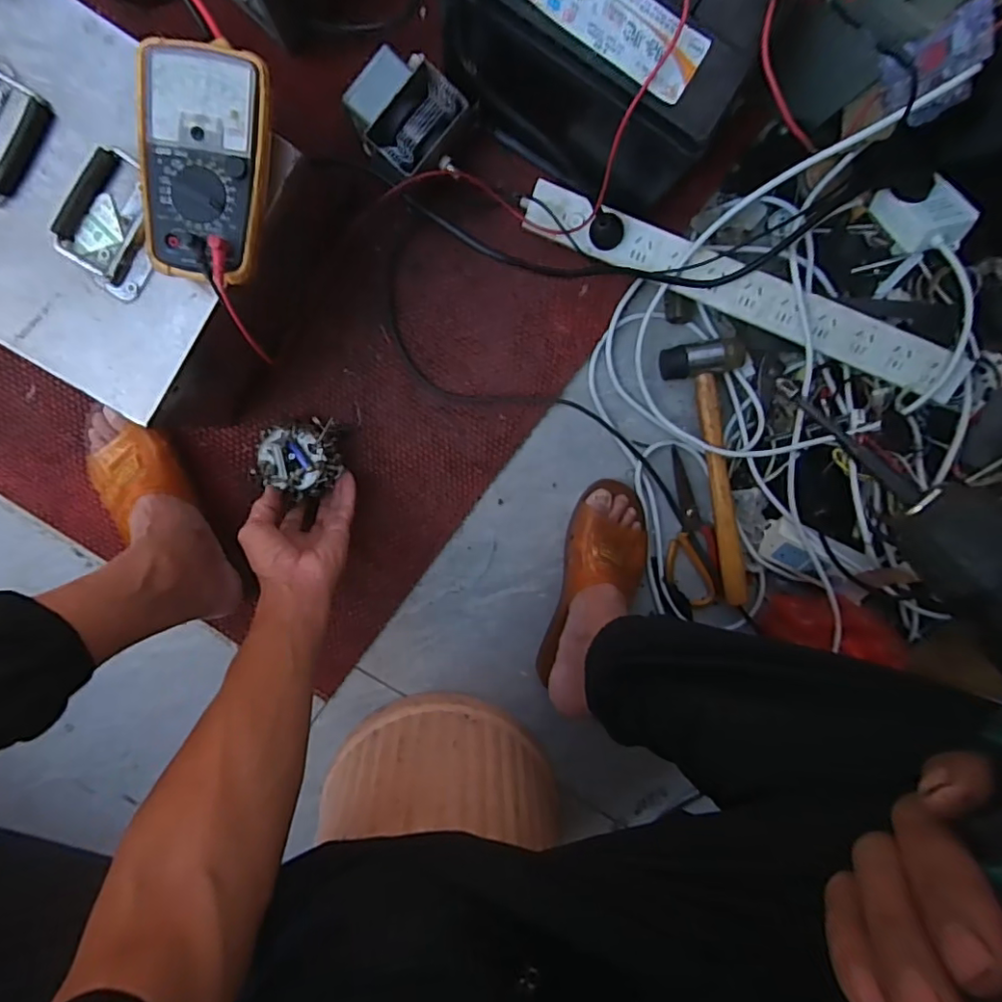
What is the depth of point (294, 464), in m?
0.619
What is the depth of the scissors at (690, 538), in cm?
71.4
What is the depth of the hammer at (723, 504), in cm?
69.2
